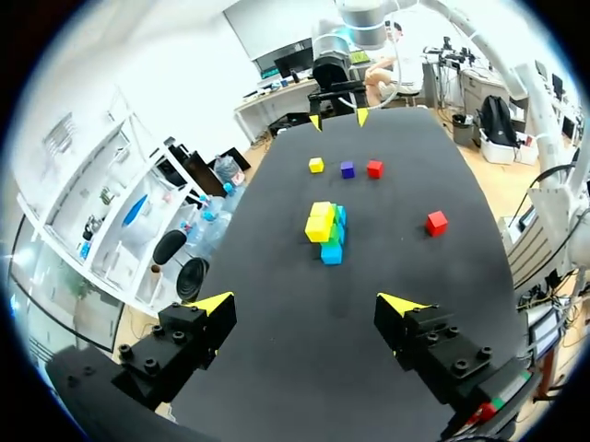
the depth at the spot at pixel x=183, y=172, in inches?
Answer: 54.7 inches
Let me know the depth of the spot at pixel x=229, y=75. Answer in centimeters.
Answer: 217.9 centimeters
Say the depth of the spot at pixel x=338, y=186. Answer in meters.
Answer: 0.475 meters
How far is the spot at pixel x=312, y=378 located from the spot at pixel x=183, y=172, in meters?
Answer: 1.701 meters
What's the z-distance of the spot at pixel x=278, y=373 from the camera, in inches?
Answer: 9.9 inches
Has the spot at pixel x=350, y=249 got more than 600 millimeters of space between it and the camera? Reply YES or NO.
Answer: NO
